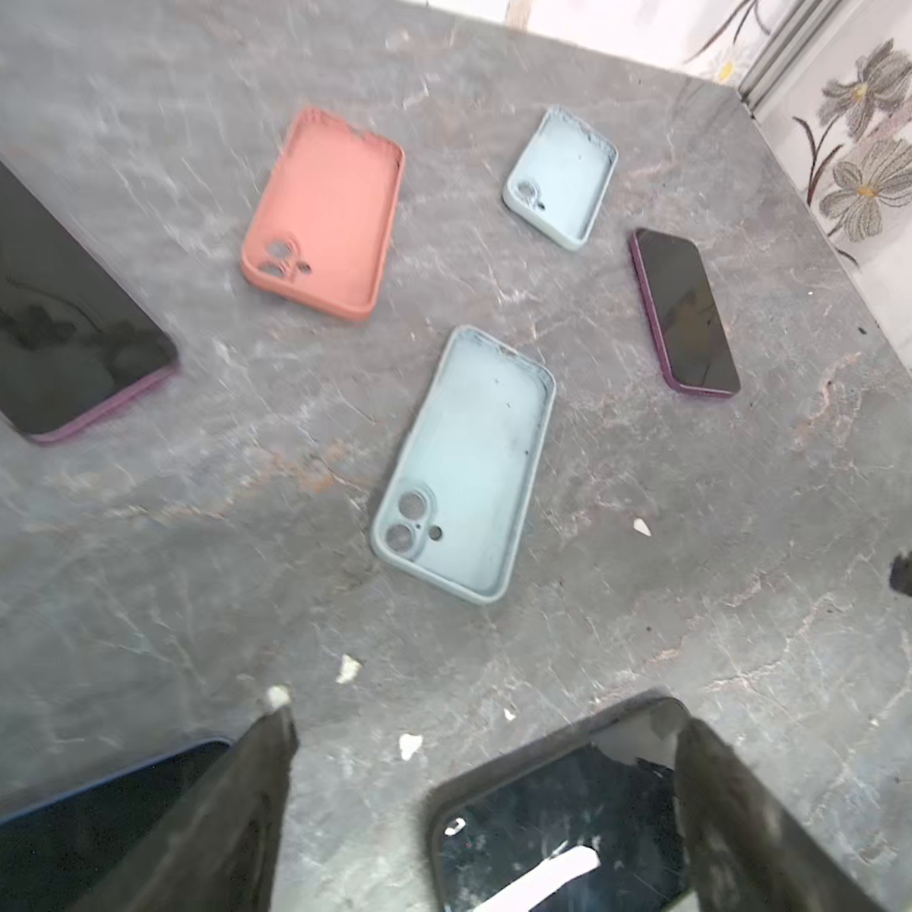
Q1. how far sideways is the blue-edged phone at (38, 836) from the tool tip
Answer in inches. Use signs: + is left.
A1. +5.7

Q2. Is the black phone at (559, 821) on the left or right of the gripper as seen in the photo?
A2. right

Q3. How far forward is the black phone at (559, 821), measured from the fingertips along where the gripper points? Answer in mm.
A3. 75

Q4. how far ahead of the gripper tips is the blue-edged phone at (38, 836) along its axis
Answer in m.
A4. 0.037

